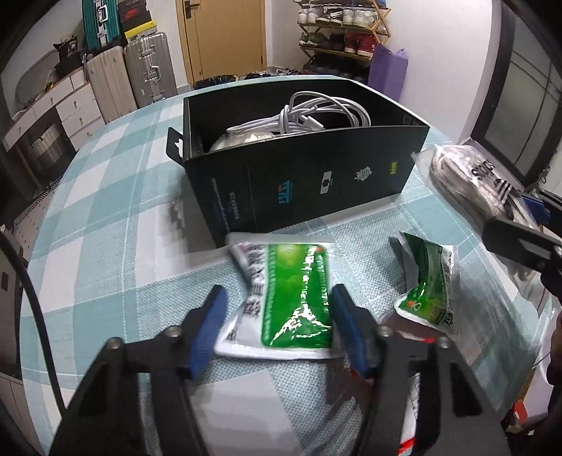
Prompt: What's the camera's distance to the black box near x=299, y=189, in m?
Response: roughly 0.132 m

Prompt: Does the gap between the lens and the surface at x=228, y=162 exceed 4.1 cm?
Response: yes

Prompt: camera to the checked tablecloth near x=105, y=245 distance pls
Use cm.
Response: roughly 14.8 cm

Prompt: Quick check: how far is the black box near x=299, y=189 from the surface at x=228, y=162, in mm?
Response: roughly 51 mm

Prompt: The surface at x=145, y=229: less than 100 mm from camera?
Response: no

